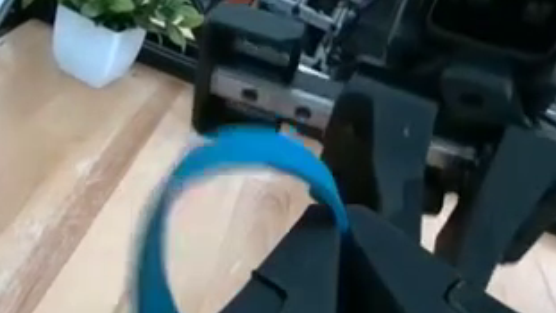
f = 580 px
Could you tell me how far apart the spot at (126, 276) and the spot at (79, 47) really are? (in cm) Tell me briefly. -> Best guess: 24.2 cm.
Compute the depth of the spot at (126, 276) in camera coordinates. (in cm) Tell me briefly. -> 38.4 cm.
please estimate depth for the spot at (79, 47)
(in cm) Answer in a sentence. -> The depth is 52.6 cm.
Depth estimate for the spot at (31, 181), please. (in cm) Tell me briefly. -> Roughly 42.0 cm from the viewpoint.
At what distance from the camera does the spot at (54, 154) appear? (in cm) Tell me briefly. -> Close to 45.3 cm.
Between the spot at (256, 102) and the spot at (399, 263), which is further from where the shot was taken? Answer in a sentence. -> The more distant is the spot at (256, 102).
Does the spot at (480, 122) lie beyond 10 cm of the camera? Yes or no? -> yes
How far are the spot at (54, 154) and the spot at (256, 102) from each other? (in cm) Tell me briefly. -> Best guess: 29.3 cm.
